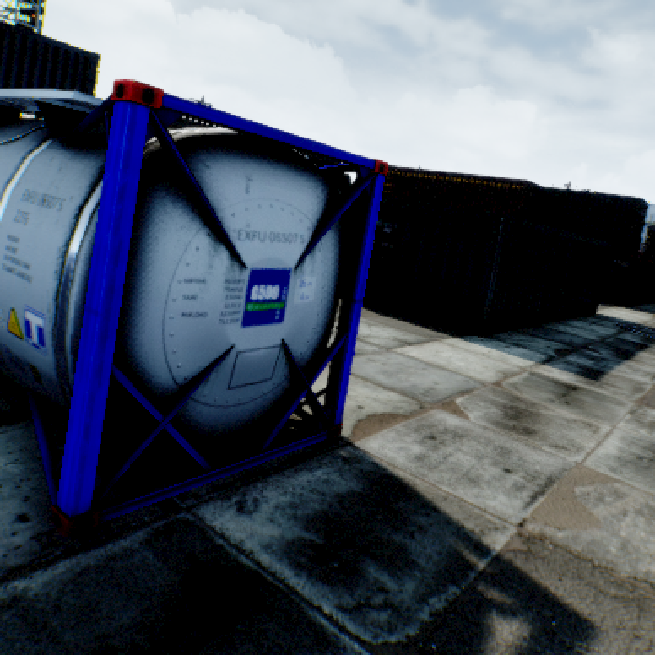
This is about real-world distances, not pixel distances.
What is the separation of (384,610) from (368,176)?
12.3 feet

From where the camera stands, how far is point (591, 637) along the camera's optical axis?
3.73 m

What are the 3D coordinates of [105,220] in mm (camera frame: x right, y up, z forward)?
(-1437, 721, 3564)

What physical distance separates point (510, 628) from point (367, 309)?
35.2ft

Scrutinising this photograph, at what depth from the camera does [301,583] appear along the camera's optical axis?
3847mm

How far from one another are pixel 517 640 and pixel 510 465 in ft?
8.79

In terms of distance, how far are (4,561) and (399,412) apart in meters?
4.54

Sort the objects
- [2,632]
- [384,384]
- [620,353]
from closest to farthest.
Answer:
[2,632]
[384,384]
[620,353]

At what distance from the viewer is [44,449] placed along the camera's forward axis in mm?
4550

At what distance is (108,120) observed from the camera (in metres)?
3.68

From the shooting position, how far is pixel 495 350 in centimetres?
1181

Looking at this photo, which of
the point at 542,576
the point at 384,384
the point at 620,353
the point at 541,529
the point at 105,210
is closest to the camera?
the point at 105,210

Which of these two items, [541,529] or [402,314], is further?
[402,314]

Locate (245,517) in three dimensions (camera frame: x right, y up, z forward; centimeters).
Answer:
(-61, -141, 447)

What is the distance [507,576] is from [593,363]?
922cm

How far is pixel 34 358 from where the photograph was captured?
4.43m

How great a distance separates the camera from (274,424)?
17.9 ft

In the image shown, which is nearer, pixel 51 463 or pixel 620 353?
pixel 51 463

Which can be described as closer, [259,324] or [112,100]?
[112,100]

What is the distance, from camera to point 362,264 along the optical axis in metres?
5.71

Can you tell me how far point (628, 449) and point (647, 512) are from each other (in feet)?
5.91

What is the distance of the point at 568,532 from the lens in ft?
16.2

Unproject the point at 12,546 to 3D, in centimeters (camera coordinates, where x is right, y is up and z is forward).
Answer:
(-197, -133, 381)
